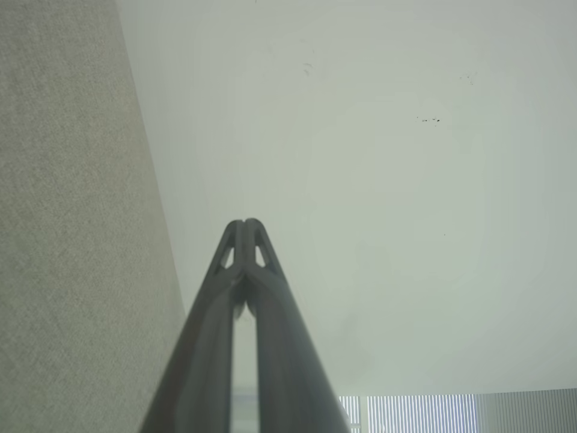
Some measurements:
The direct distance between the surface at (509, 292) and the surface at (504, 236) works out to 25.6 centimeters.
Relative to the camera, the surface at (574, 83) sits at a depth of 60.0 centimeters.
distance from the surface at (515, 243) to the surface at (574, 83) is roughly 41.7 centimeters
The surface at (515, 243) has a depth from the camera of 84.4 centimeters.
Measured from the camera, the surface at (38, 361) is 16.8 centimeters away.
